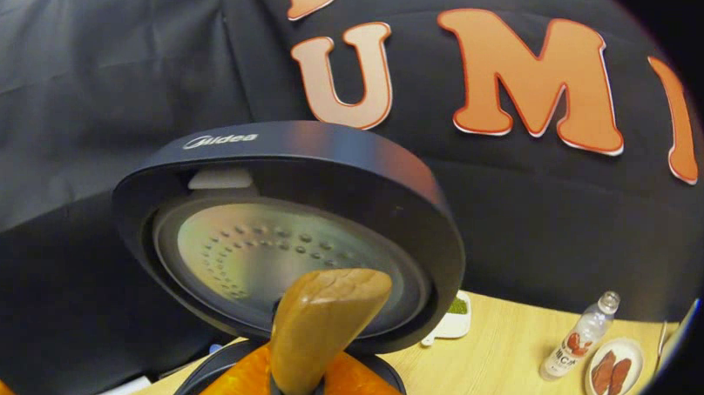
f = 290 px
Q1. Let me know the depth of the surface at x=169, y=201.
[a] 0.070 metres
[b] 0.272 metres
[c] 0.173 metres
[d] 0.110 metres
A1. [d] 0.110 metres

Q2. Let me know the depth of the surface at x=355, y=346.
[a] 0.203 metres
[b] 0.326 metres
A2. [a] 0.203 metres

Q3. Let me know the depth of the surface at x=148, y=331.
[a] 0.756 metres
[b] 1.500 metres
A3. [a] 0.756 metres

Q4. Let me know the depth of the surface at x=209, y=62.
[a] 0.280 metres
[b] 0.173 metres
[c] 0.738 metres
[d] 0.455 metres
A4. [c] 0.738 metres

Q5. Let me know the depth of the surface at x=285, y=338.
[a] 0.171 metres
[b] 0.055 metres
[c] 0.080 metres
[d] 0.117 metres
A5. [c] 0.080 metres

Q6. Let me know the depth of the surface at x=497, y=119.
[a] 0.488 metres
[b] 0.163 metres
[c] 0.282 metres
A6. [a] 0.488 metres

